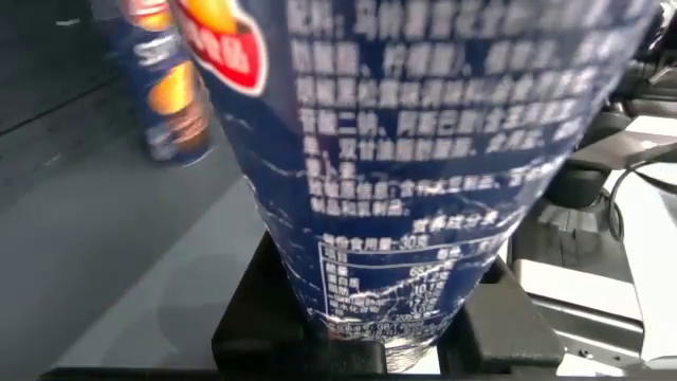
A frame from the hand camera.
Q: How far does the point at (186, 141) lie from the point of view of this shot, in cm?
A: 33.4
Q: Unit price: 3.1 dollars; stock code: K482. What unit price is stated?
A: The stated unit price is 3.1 dollars.
Q: Estimate the camera's range to the point at (170, 86). (in cm)
A: 28.7
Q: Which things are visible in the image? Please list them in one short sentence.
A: The image shows two blue cans, black gripper jaws, a grey surface, and some equipment with a dark cable.
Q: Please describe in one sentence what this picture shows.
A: A dark blue can with white printed text is held between black gripper jaws, with a similar blue can behind it near a grey surface.
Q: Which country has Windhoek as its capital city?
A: Namibia
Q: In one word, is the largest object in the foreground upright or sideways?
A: Upright
